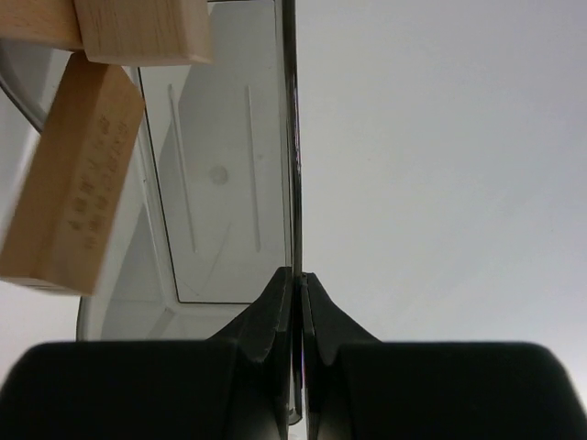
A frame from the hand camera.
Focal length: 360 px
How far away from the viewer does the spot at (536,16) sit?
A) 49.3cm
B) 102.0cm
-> A
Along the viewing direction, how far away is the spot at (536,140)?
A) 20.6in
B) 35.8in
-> A
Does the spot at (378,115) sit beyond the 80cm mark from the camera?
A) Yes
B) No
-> B
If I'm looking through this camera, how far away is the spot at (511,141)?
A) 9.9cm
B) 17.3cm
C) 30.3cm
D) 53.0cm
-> D
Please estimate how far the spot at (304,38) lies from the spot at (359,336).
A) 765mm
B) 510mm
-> B
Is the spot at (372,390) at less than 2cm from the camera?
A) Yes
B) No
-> B
